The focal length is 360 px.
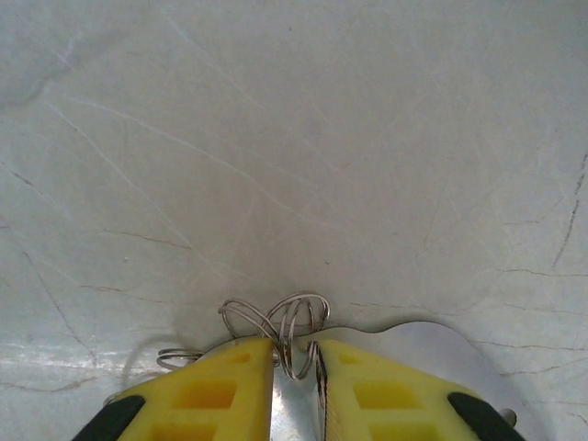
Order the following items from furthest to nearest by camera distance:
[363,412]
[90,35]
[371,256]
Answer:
[371,256] > [90,35] > [363,412]

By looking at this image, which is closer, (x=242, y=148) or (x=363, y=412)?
(x=363, y=412)

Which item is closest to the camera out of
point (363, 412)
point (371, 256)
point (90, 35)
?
point (363, 412)

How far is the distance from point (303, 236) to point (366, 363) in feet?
0.140

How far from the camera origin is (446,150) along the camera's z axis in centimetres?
10.9

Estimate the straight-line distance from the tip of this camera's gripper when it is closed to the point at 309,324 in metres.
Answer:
0.020

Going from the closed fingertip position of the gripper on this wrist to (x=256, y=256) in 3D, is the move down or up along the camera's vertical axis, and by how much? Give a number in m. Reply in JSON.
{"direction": "up", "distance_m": 0.025}

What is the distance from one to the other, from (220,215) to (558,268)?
11.4cm

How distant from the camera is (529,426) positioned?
131 mm

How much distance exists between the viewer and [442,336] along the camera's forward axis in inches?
4.73

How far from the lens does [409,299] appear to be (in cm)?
11.6

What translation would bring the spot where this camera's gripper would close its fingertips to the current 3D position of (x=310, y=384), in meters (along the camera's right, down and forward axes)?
(0.005, 0.018, 0.023)

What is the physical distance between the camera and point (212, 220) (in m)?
0.103

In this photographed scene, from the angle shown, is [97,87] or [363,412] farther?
[97,87]

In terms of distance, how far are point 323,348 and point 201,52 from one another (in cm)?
8.1

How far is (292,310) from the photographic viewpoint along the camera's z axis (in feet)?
0.364

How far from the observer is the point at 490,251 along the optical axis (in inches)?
4.60

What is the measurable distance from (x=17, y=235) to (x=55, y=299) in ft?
0.067

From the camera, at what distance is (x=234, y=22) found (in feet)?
0.312

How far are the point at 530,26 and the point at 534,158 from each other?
39 millimetres

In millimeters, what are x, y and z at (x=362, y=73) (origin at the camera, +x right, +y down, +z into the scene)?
(21, -42, 102)

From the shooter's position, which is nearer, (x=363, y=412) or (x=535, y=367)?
(x=363, y=412)

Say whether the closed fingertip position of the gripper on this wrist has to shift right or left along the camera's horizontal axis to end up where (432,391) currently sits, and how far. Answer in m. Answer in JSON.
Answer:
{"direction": "right", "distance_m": 0.024}

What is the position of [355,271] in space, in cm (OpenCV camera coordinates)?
(2.0, 1.5, 11.2)

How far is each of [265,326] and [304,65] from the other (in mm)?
77

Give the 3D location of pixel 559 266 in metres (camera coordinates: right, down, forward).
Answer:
(0.092, 0.015, 0.122)

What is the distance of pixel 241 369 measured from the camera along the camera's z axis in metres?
0.073
